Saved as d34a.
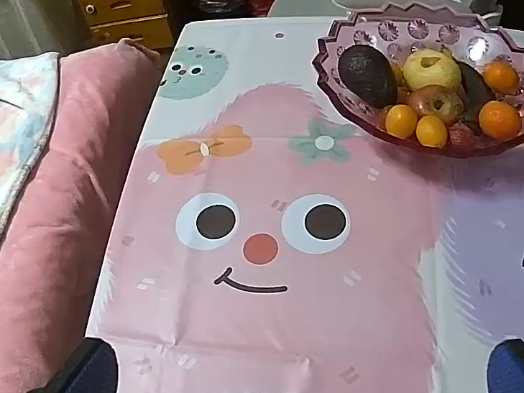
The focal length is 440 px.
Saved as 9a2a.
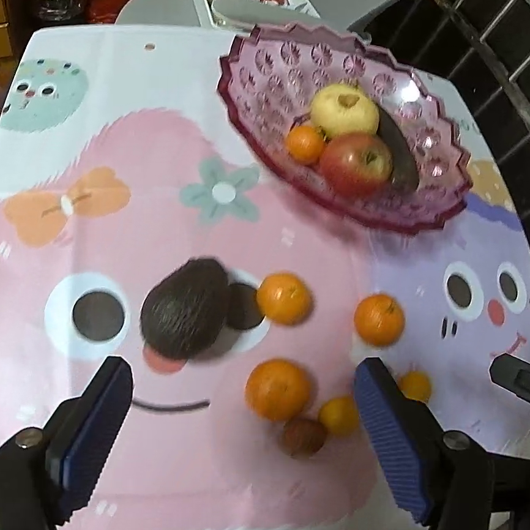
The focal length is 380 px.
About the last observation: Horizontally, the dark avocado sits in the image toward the left.
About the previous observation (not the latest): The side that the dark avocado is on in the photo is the right.
